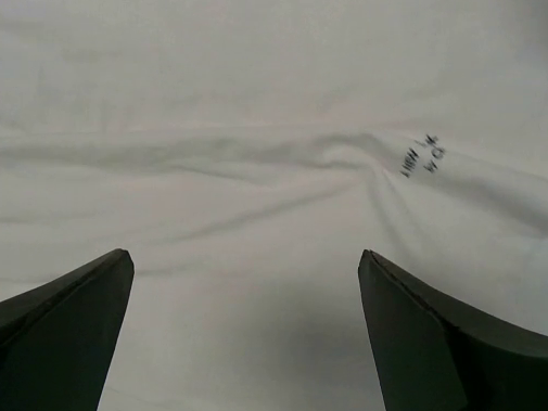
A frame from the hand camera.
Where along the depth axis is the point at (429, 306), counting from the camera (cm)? 9.5 cm
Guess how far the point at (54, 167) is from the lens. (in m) 0.295 m
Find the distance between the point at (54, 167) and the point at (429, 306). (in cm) 28.0 cm
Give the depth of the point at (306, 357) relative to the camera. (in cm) 25.6 cm
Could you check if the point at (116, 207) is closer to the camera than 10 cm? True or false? false
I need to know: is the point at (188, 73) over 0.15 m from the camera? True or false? true
